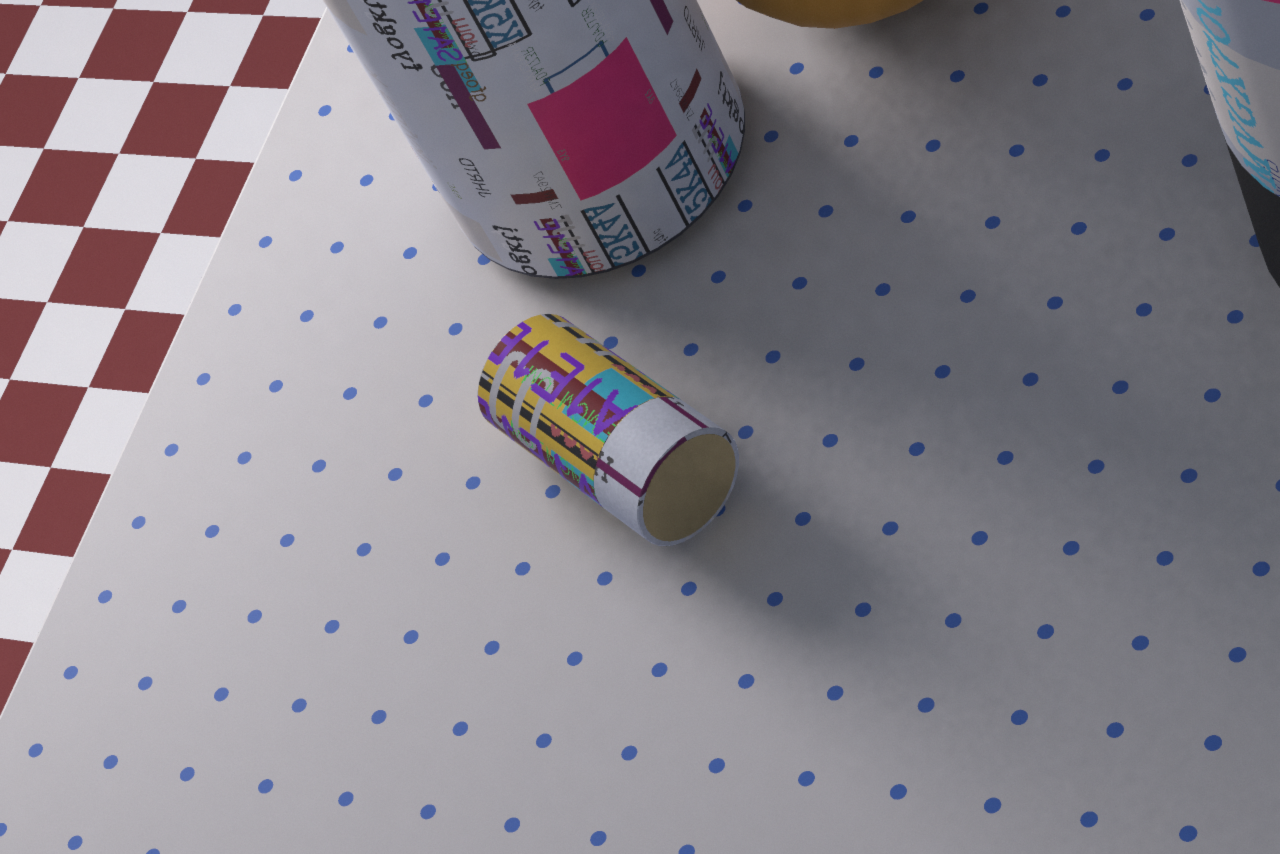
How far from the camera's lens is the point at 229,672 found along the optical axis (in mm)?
719

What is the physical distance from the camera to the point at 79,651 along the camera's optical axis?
2.411 feet

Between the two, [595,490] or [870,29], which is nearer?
[595,490]

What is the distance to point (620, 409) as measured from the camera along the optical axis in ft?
2.263

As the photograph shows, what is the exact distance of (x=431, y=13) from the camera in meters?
0.677

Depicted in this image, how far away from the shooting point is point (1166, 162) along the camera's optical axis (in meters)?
0.714

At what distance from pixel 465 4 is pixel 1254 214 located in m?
0.153

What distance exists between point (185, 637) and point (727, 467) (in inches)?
4.69

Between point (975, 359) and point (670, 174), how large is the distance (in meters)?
0.075

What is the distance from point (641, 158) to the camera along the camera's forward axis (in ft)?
2.362

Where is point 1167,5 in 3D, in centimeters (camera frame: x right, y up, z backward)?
(10.8, 8.7, -73.7)

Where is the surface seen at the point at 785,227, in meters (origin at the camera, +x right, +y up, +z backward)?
(0.030, 0.041, -0.737)

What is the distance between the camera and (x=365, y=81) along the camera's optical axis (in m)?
0.802

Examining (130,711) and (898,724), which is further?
(130,711)

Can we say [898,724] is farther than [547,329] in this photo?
No

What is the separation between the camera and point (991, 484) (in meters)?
0.683

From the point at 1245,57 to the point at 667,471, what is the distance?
0.458ft
